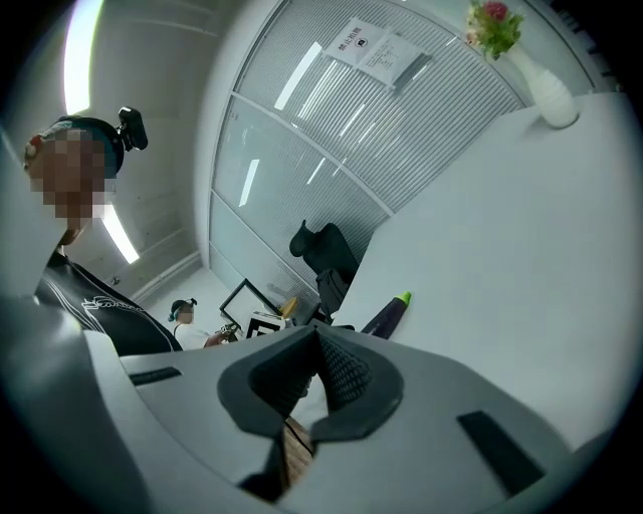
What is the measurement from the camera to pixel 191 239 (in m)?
2.77

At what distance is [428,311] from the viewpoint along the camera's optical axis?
8.70 inches

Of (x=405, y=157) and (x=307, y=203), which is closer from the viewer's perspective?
(x=405, y=157)

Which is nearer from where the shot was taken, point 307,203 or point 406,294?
point 406,294

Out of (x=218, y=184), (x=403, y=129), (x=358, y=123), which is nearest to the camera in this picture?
(x=403, y=129)

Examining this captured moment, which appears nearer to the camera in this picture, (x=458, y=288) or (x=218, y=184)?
(x=458, y=288)

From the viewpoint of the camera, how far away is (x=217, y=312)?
108.53 inches

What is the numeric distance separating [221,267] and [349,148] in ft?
9.70

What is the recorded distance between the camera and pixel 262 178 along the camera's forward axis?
121.2 centimetres

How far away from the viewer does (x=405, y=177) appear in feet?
2.48

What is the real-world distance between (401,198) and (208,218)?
2464 millimetres

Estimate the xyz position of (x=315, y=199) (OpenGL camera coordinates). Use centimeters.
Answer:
(-3.5, 40.8, -110.3)

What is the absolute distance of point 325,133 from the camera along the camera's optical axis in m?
0.82

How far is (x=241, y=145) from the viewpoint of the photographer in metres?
1.12

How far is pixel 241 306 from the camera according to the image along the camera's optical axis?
4.176 ft

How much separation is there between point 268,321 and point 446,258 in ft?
1.19

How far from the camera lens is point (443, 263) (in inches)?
10.44

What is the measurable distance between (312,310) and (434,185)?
1202 millimetres

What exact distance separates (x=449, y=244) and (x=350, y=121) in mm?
883

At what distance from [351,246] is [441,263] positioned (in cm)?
90.5

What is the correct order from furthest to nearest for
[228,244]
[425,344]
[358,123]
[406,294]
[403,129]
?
[228,244] > [358,123] > [403,129] > [406,294] > [425,344]

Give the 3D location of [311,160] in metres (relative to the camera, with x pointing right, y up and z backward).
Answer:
(-0.060, 0.647, -0.955)

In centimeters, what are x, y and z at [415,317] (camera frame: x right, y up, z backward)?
(17.1, -11.6, -23.7)
